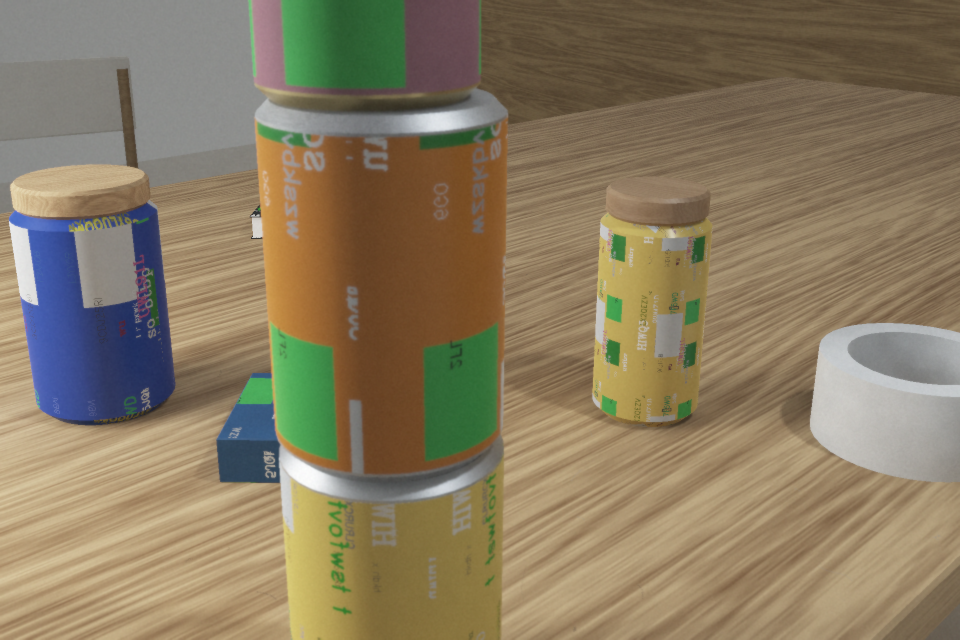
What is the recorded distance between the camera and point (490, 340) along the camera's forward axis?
1.058ft

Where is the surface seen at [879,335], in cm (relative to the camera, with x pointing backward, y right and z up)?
(-61.9, 23.1, -0.9)

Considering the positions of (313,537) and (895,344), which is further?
(895,344)

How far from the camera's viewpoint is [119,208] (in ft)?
1.881

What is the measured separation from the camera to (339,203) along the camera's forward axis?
290 millimetres

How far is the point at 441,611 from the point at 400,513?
4.0cm

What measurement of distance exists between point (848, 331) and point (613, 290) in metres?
0.145

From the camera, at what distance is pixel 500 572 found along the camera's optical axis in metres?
0.364

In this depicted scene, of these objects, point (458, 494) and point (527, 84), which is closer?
point (458, 494)

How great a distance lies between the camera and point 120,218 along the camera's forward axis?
0.575m

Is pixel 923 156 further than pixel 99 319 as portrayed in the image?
Yes

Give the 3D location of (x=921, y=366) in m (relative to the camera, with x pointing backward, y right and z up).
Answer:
(-0.622, 0.256, -0.027)

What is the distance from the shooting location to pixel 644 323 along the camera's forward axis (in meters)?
0.582

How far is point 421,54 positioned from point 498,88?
5.571m

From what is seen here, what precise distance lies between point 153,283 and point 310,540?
309mm

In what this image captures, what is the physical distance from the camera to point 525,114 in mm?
5546

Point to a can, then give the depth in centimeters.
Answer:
(385, 284), 29.6 centimeters

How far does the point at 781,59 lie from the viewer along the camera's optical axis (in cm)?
397.6
